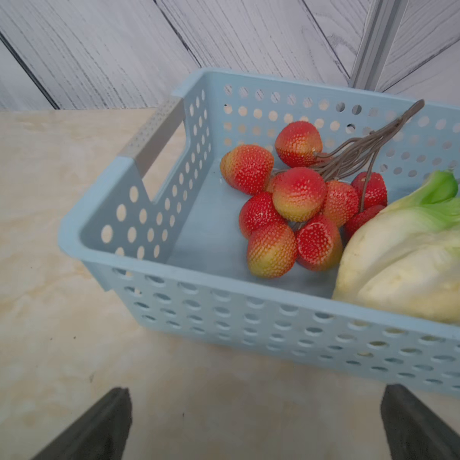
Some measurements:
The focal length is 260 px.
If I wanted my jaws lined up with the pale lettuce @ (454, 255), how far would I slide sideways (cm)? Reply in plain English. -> The left/right gap between the gripper fingers and the pale lettuce @ (454, 255) measures 10.6 centimetres right.
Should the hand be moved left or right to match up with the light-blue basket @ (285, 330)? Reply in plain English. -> To grasp the light-blue basket @ (285, 330), the jaws have to slide right.
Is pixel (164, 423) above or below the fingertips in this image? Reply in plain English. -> In the image, pixel (164, 423) is below the fingertips.
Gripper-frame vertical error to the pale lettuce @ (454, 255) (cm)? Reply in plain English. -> The gripper's vertical error to the pale lettuce @ (454, 255), expressed in its own frame, is 2.2 centimetres up.
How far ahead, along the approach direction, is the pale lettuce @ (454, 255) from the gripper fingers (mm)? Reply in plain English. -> The remaining forward travel before the fingers are even with the pale lettuce @ (454, 255) is 58 millimetres.
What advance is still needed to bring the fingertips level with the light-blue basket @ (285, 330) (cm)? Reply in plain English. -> Measured along the approach axis, the fingertips are short of the light-blue basket @ (285, 330) by 2.8 centimetres.
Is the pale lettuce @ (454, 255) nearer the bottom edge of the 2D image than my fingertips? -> No.
